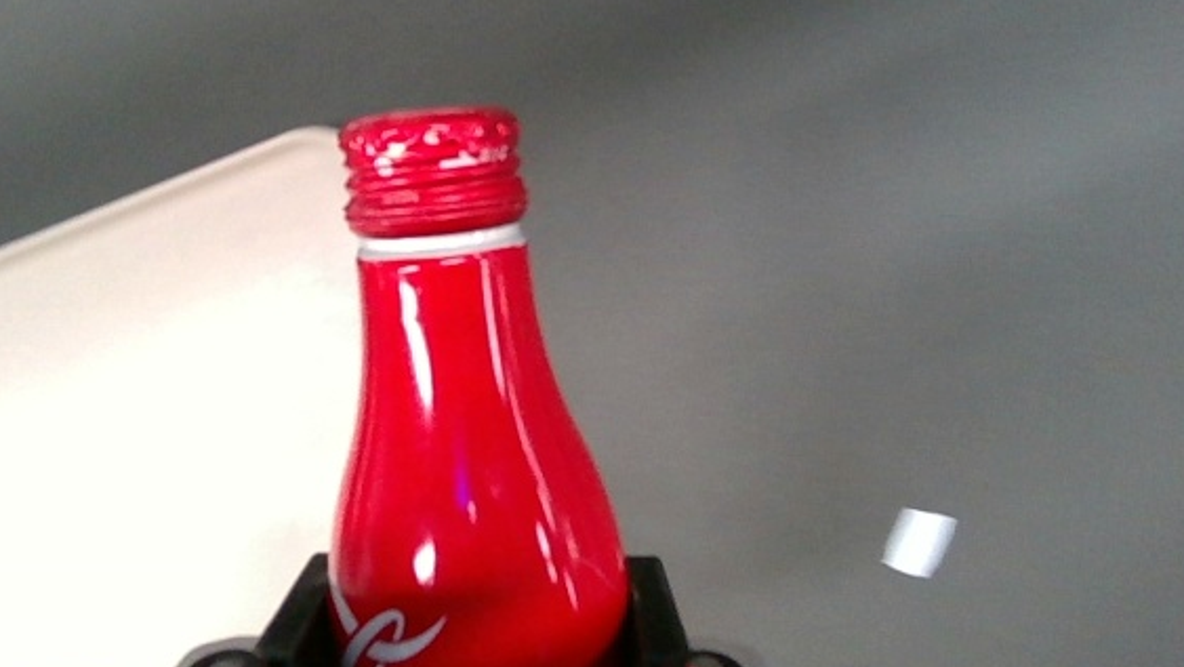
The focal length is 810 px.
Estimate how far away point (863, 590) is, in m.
0.349
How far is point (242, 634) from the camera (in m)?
0.367
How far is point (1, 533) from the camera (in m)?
0.359
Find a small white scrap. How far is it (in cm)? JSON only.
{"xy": [920, 541], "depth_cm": 34.5}
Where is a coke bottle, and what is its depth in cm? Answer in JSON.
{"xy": [467, 524], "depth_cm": 11.2}
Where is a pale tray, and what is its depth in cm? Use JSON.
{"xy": [78, 440], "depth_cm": 35.4}
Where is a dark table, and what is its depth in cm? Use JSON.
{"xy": [854, 129], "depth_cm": 32.2}
